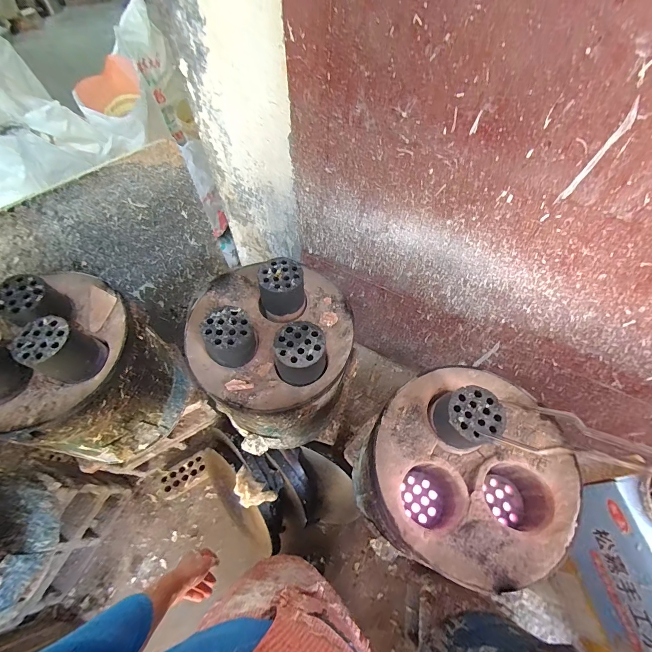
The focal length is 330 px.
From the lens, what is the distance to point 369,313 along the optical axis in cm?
133.0

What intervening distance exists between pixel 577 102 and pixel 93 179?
3.465 feet

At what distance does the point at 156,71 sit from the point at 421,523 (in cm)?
262.9

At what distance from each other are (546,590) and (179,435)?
1.412 m

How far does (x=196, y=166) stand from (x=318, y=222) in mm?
740

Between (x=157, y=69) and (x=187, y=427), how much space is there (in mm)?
2102

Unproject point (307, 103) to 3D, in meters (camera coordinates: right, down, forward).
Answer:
(-0.040, -0.492, 0.738)

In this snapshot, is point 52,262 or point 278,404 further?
point 52,262

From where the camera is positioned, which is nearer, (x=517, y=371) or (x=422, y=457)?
(x=422, y=457)

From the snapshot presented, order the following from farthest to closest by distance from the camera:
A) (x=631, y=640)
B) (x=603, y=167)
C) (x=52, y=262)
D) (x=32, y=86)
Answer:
(x=32, y=86) > (x=52, y=262) > (x=631, y=640) > (x=603, y=167)

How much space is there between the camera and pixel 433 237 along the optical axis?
865 mm

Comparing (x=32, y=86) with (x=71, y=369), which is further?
(x=32, y=86)

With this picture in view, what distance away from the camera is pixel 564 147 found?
1.880 feet

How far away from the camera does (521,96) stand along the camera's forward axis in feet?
1.788

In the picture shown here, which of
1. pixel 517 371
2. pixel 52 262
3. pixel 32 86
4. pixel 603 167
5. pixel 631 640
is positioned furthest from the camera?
pixel 32 86

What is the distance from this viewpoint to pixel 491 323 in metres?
1.025

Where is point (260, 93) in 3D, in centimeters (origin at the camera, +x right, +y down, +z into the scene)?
(-15.4, -54.2, 78.1)

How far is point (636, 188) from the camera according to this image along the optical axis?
0.572 meters

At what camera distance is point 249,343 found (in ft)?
2.287

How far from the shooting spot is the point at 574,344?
3.042 ft

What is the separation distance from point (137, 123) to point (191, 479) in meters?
1.510

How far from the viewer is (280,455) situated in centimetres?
99.3

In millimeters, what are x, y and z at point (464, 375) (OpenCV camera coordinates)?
(291, 103, 700)
